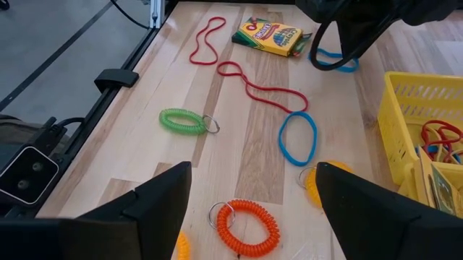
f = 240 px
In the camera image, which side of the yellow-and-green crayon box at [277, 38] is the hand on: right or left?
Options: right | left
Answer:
left
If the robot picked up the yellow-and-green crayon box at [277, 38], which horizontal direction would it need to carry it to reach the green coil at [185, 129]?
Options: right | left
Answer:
left
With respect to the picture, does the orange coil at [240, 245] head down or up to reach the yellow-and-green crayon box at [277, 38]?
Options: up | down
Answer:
up
